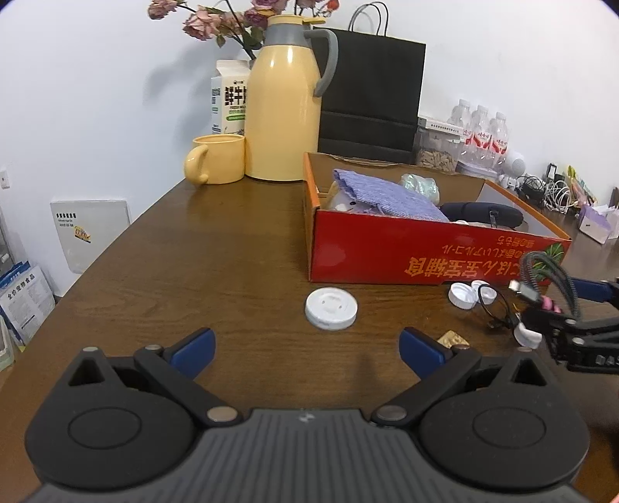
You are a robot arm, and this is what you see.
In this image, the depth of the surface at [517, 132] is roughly 25 inches.
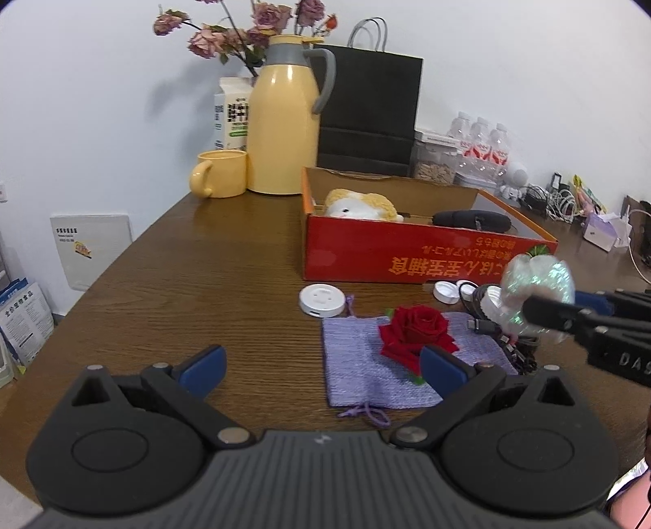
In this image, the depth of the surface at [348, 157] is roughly 26 inches.
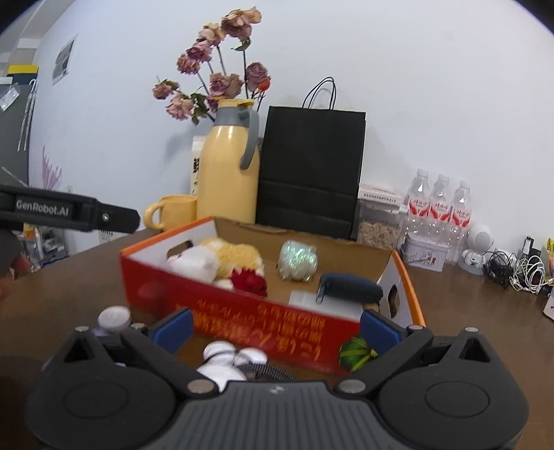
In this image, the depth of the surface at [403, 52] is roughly 20 inches.
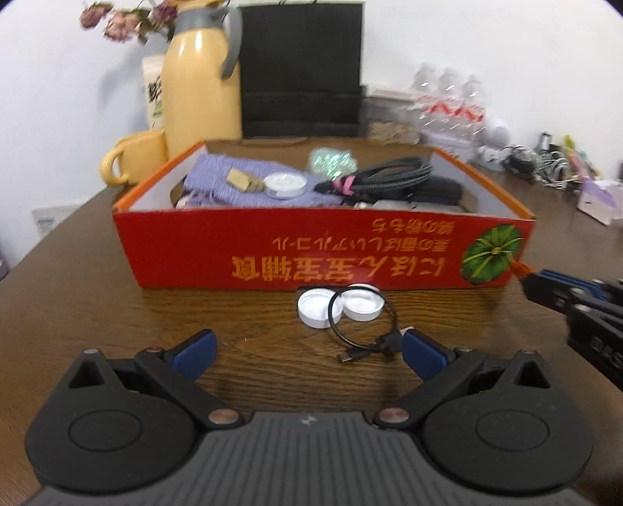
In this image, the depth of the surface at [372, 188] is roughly 9 inches.
